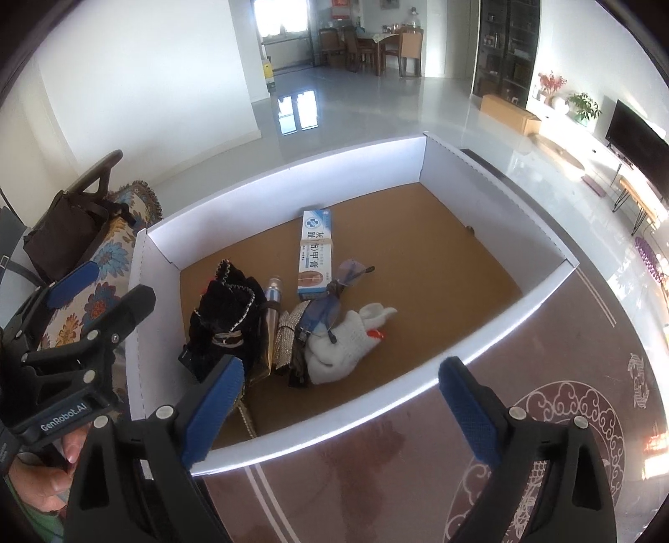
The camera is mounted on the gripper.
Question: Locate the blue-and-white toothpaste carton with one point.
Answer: (316, 255)

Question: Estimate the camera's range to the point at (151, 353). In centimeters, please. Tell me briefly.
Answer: It's 20.9 cm away.

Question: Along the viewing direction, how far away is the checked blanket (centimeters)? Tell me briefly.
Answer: I don't see the checked blanket anywhere in the frame.

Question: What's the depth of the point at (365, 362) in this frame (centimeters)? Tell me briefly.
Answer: Somewhere near 26.6 cm.

